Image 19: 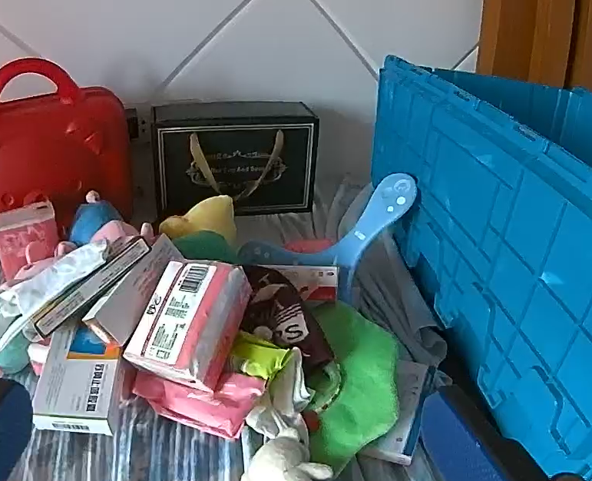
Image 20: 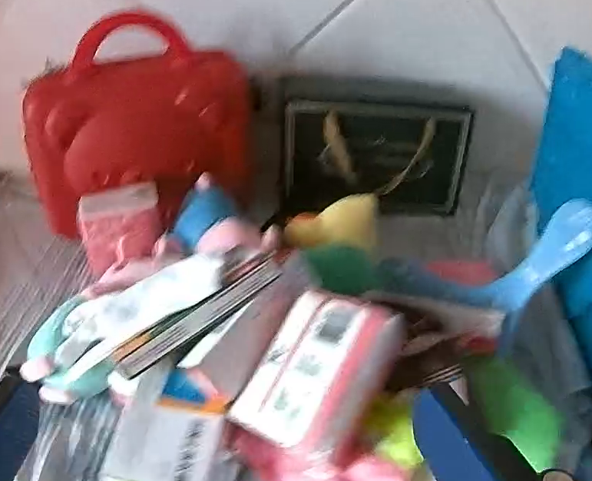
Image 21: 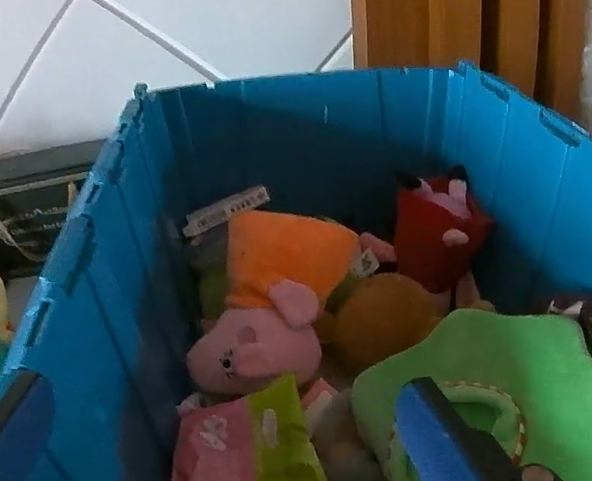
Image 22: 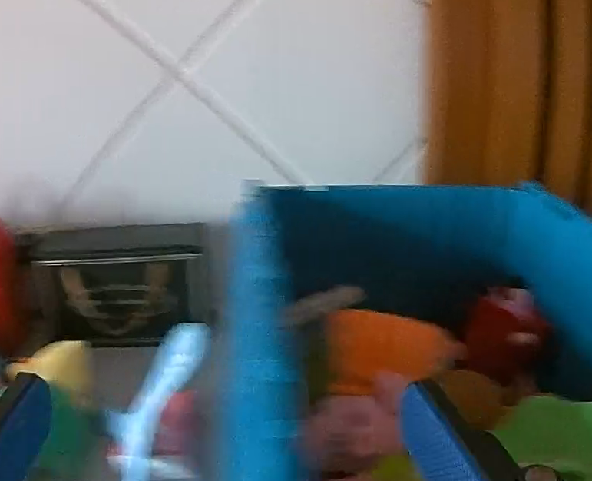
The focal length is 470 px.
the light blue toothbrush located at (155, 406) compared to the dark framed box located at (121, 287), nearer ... The light blue toothbrush
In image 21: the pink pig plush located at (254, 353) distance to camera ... 38 cm
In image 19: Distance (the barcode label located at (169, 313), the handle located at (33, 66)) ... 46 cm
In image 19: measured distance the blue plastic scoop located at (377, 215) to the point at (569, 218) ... 27 cm
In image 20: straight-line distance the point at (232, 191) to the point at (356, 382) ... 36 cm
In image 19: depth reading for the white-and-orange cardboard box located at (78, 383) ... 39 cm
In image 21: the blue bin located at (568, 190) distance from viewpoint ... 36 cm
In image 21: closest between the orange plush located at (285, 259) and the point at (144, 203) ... The point at (144, 203)
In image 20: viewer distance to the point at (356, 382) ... 31 cm
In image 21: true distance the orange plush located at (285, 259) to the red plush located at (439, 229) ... 17 cm
